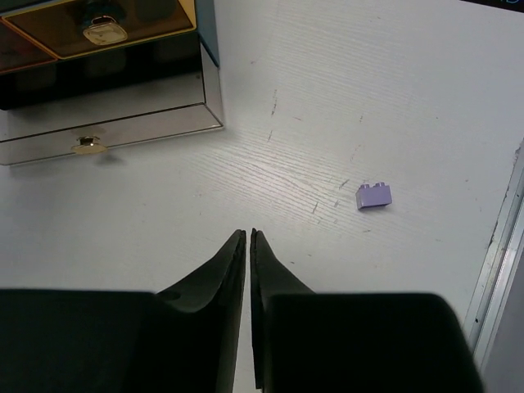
After mirroring the image left-to-right, would the tan knob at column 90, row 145 sit to the right or left of the lilac brick at column 377, row 196? Format: JSON
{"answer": "right"}
Put a dot at the midpoint of the lilac brick at column 377, row 196 and the tan knob: is the tan knob to the dot's right or left? Format: JSON
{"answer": "left"}
